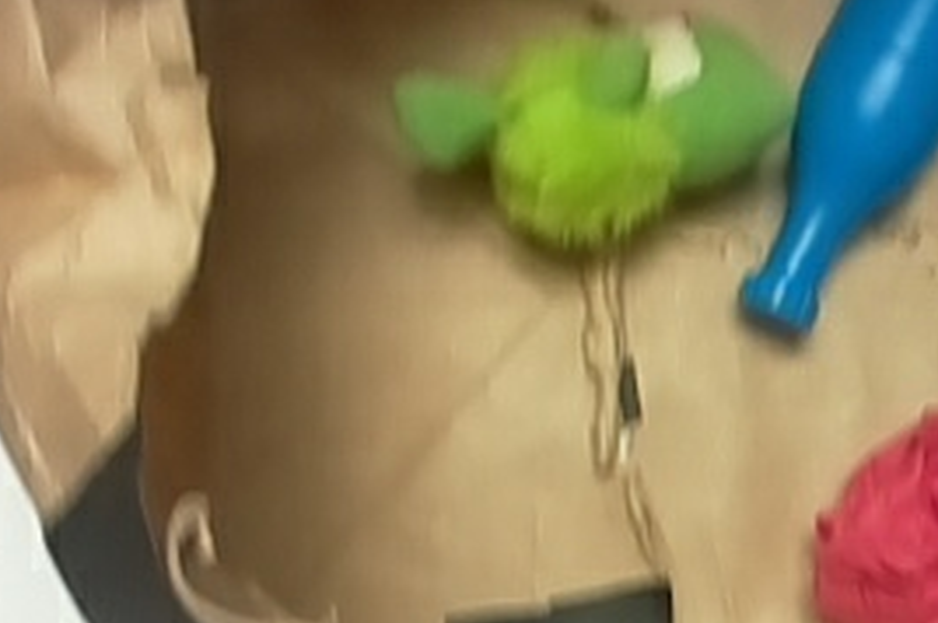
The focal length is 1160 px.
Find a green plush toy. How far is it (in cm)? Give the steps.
Position in the image: (610, 124)
Edge pixels: (576, 37), (629, 236)
Size in pixels = sqrt((629 - 576)^2 + (236 - 37)^2) = 206 px
Physical size: about 4.0 cm
Depth = focal length * physical size / size in pixels = 1160 * 4.0 / 206 = 22.5 cm
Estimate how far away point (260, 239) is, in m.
0.257
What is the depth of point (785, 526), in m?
0.255
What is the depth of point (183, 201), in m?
0.150
